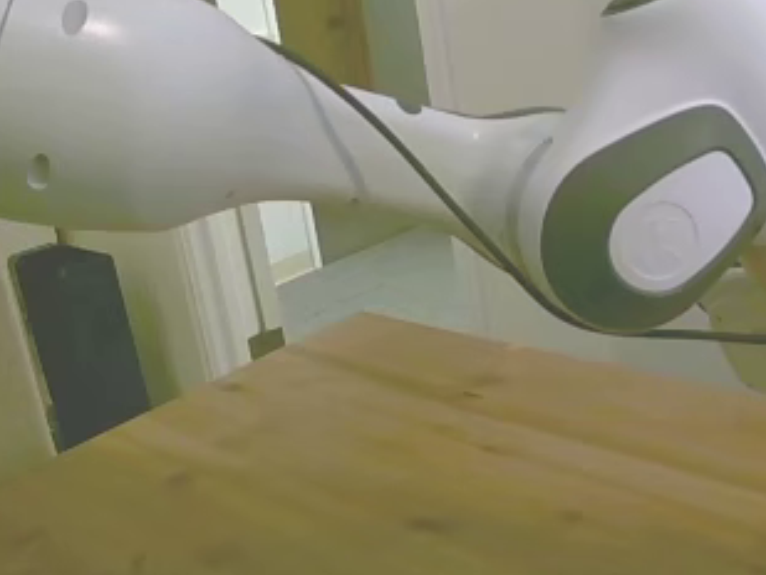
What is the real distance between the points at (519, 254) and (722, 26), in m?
0.14
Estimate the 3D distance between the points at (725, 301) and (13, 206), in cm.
36.3
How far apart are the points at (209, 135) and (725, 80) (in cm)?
21.8
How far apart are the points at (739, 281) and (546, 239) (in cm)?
17.7
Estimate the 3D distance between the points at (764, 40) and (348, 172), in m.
0.21
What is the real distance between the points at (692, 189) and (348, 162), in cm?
17.6
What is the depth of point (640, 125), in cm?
41.5
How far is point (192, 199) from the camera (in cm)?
38.1
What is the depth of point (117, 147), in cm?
34.4
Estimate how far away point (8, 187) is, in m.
0.34
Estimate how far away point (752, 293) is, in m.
0.53
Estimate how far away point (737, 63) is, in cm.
42.1
